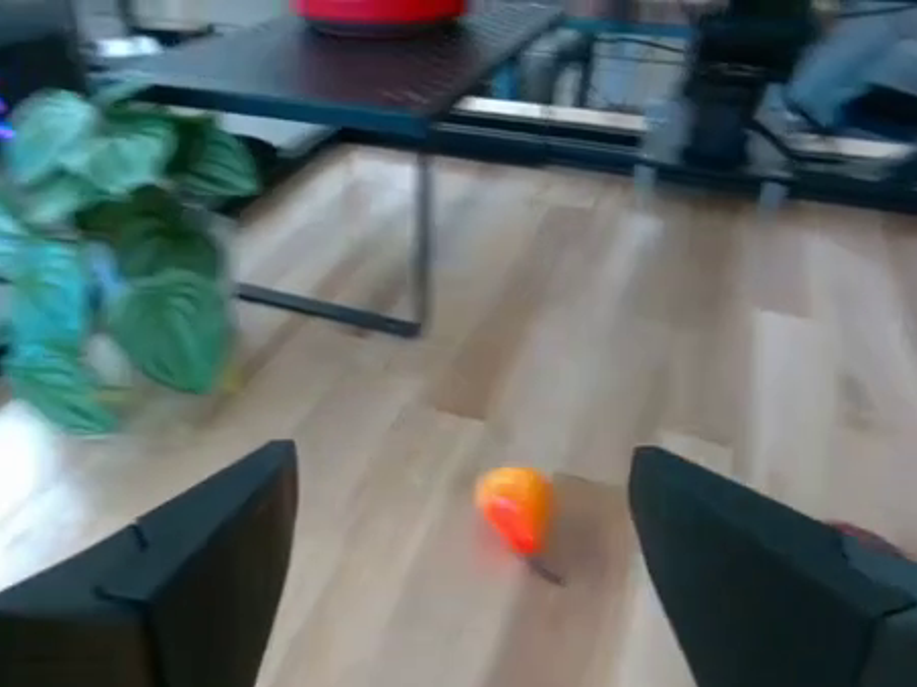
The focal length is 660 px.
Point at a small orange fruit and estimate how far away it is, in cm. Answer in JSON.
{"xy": [513, 490], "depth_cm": 28.2}
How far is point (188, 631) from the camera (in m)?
0.066
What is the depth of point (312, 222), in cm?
55.1
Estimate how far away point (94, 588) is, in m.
0.062
